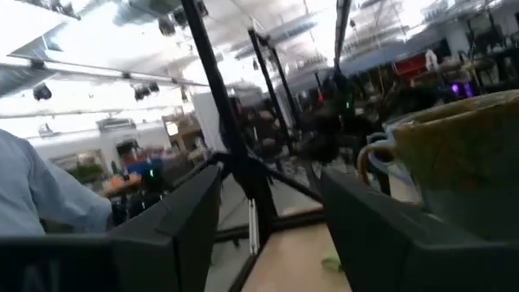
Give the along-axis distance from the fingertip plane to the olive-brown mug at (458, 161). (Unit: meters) Close to 0.103 m.
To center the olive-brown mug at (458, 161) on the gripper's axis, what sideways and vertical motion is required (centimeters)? Go 16.0 cm right and 4.0 cm down.
